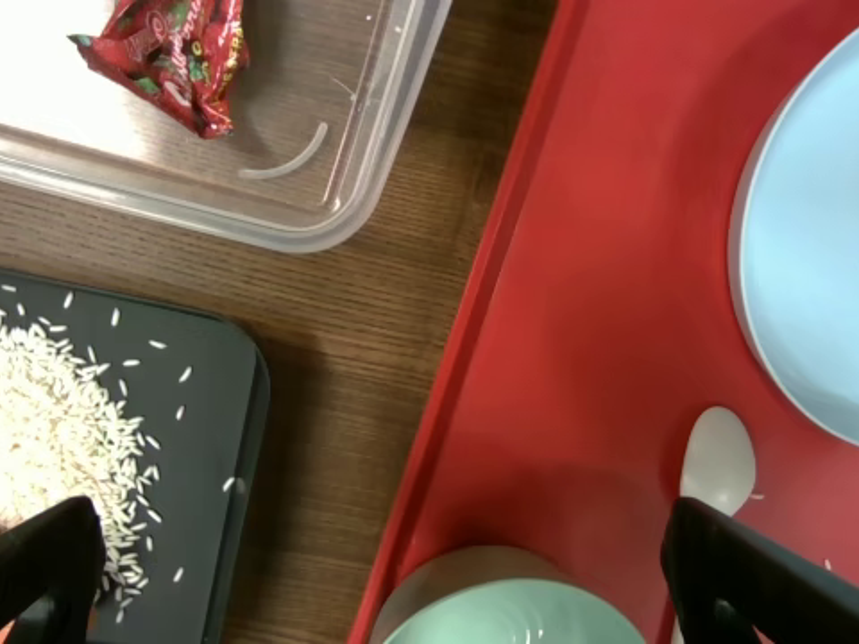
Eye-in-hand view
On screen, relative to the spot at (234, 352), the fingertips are lower.
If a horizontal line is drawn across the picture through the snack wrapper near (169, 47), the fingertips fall below it.
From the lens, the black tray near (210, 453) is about 23.6 cm away.
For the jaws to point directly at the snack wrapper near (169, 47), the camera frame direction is up.
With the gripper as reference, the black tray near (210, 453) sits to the left.
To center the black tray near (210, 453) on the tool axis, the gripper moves 7.1 cm left and 7.9 cm down.
